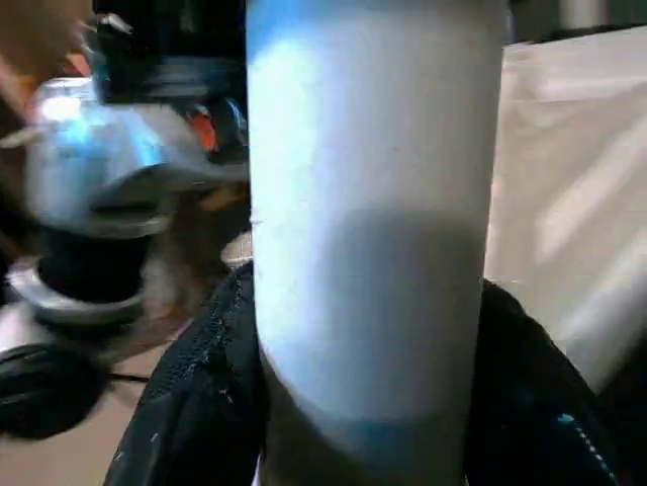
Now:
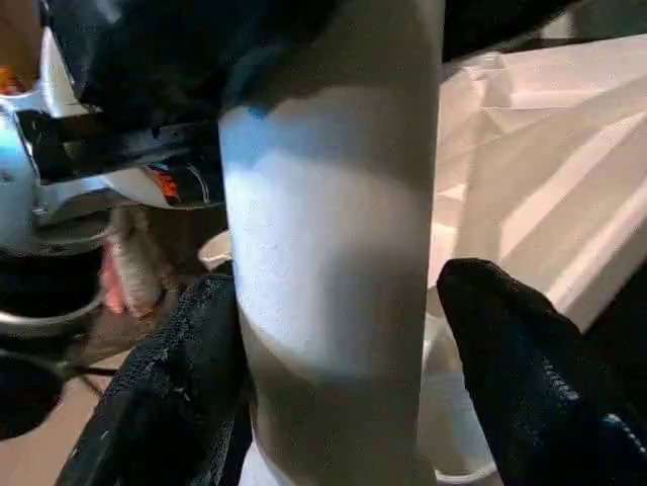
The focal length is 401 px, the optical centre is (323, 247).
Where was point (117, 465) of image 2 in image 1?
on the gripper
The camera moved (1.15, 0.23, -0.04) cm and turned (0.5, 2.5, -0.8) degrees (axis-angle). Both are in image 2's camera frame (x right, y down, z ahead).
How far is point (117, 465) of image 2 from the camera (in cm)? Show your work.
Match in image 1: it moves with the camera, so can't triangulate
Estimated depth ~ 5.6 cm
